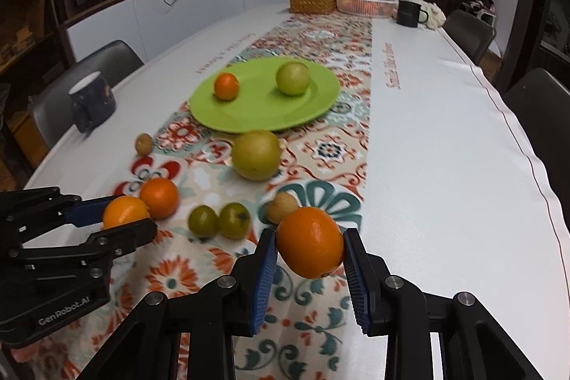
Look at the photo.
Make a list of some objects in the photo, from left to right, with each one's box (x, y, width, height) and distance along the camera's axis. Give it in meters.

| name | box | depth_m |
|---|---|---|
| small brown fruit | [135, 133, 18, 23] | 0.262 |
| yellow-green round fruit | [187, 205, 32, 34] | 0.186 |
| green plate | [188, 57, 152, 76] | 0.336 |
| yellow-green round fruit | [218, 203, 32, 37] | 0.189 |
| yellow-green round fruit | [231, 131, 50, 50] | 0.215 |
| small brown fruit | [265, 192, 35, 33] | 0.199 |
| yellow-green round fruit | [275, 61, 35, 35] | 0.322 |
| dark mug | [396, 0, 33, 28] | 0.706 |
| black chair | [443, 10, 53, 55] | 0.586 |

